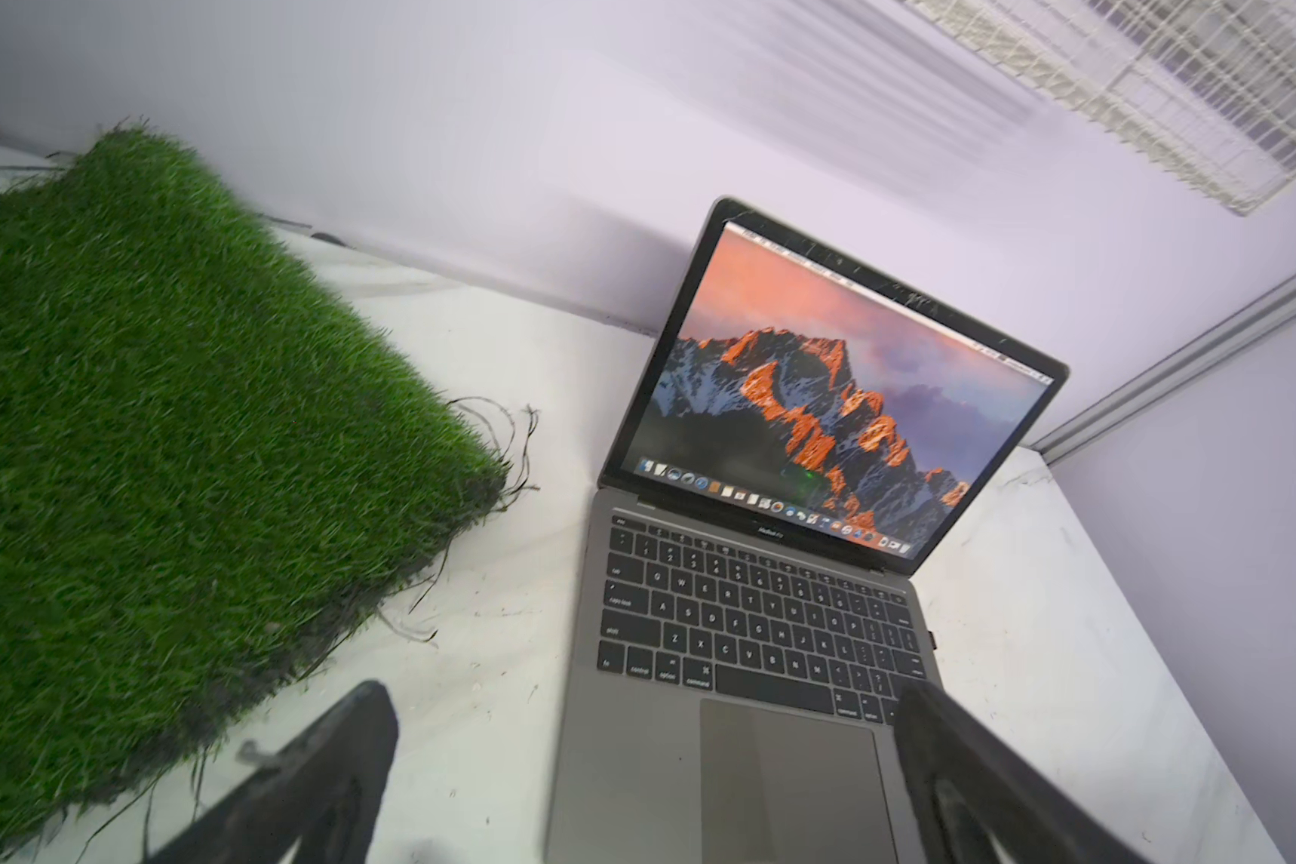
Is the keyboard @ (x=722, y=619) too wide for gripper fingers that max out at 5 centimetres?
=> yes
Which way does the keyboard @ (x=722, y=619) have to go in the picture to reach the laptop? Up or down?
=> up
